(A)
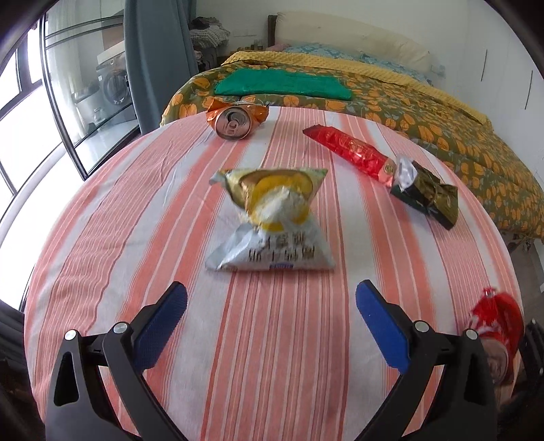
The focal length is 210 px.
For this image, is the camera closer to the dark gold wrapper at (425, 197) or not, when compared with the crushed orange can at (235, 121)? Yes.
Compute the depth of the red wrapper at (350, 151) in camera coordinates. 0.223 m.
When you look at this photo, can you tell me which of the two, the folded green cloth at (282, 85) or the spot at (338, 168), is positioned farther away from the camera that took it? The folded green cloth at (282, 85).
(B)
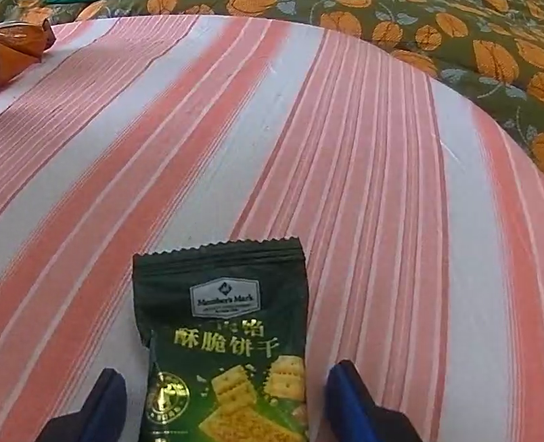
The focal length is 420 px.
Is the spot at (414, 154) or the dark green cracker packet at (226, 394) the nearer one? The dark green cracker packet at (226, 394).
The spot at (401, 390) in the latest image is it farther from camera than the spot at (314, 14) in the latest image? No.
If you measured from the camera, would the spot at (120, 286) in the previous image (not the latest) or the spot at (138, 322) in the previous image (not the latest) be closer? The spot at (138, 322) in the previous image (not the latest).
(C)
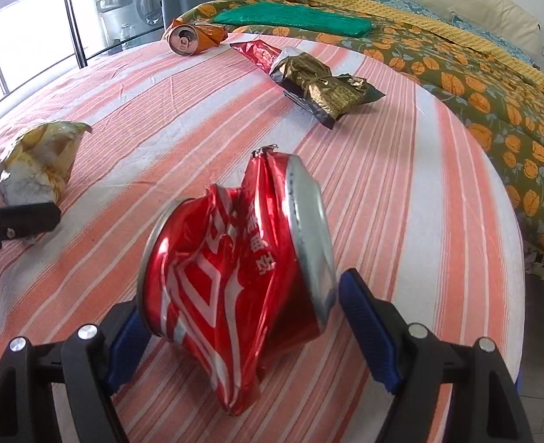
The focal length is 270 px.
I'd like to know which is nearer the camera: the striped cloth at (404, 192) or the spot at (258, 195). The spot at (258, 195).
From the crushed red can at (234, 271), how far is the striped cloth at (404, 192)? 0.132 m.
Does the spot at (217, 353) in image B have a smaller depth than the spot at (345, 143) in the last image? Yes.
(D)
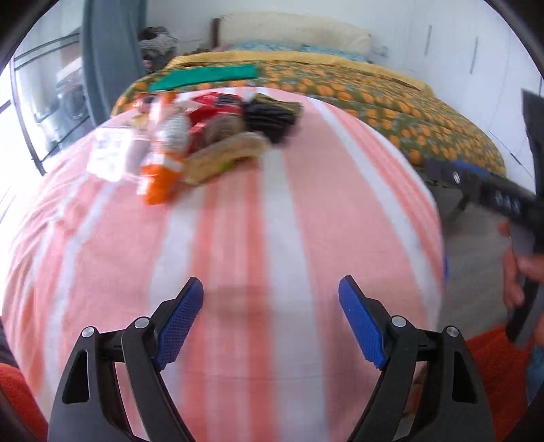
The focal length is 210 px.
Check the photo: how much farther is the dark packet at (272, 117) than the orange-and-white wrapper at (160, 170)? 0.069 m.
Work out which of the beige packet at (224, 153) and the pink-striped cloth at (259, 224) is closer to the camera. The pink-striped cloth.
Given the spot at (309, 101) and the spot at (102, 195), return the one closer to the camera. The spot at (102, 195).
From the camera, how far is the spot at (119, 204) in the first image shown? 0.192 m.
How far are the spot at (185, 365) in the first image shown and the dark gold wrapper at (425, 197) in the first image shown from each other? 0.247 m.
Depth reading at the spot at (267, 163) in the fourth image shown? 0.209 m.
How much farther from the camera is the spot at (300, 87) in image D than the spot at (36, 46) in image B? 0.190 m.
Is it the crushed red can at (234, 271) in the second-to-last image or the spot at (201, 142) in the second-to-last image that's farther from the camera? The spot at (201, 142) in the second-to-last image.
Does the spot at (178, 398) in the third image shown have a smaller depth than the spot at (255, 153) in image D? Yes.
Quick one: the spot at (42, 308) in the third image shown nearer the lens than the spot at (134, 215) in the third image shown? Yes.
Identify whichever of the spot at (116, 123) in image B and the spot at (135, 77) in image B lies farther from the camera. The spot at (135, 77) in image B.
